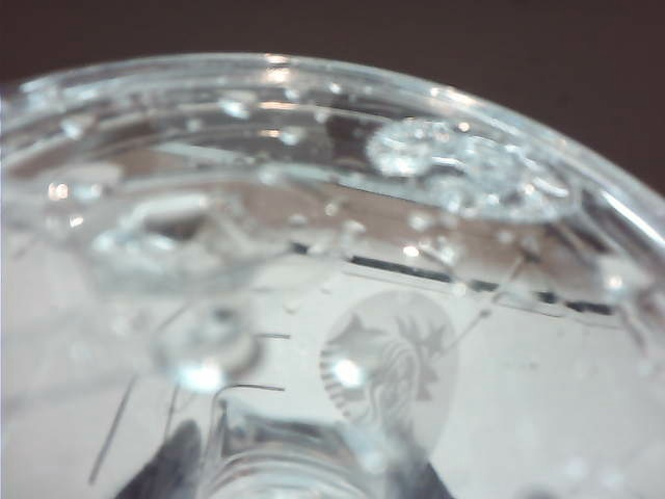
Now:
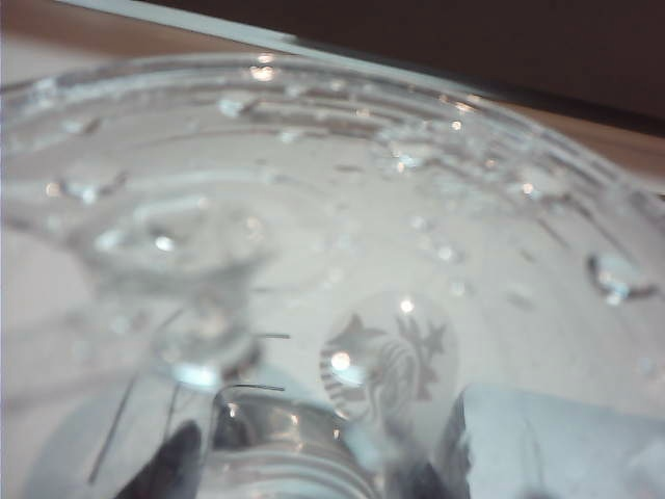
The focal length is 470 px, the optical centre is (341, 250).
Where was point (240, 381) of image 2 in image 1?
moved
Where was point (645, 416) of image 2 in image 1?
out of view
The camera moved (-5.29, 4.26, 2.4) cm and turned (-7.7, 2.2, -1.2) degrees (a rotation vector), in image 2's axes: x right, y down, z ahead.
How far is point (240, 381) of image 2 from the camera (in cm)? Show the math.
Same point in image 1: it moved, so can't triangulate
Depth ≈ 18.7 cm
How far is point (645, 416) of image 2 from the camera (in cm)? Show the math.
Same point in image 1: out of view, so can't triangulate
Depth ≈ 20.0 cm
